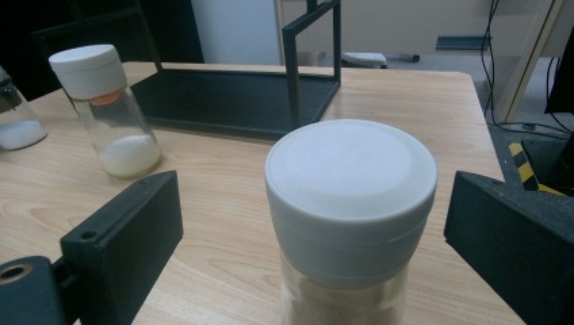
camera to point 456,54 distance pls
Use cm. About 140.9 centimeters.
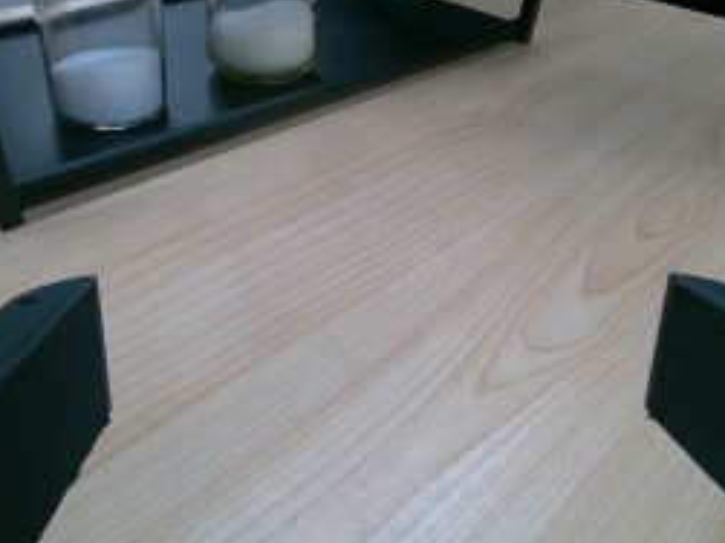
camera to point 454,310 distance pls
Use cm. About 23.8 centimeters.
